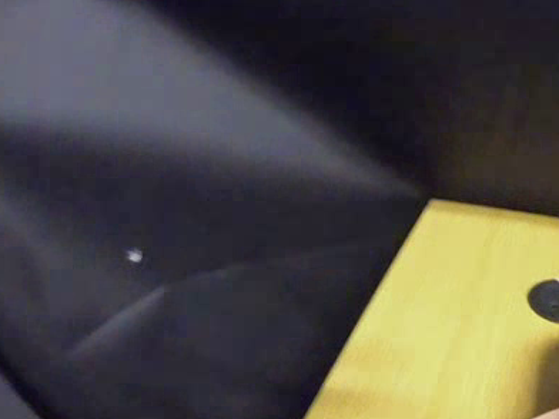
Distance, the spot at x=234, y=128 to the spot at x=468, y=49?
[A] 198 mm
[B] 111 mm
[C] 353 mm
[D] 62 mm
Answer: [A]
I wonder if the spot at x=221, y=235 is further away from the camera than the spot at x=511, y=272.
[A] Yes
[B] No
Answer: [A]
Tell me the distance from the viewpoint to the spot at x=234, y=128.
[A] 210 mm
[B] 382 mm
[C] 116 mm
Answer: [B]
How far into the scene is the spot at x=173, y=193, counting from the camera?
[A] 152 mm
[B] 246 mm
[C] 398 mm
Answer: [C]
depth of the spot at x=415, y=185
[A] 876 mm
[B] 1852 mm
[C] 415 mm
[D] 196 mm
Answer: [C]
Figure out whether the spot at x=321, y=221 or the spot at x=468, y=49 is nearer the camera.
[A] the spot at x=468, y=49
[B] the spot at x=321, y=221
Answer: [A]
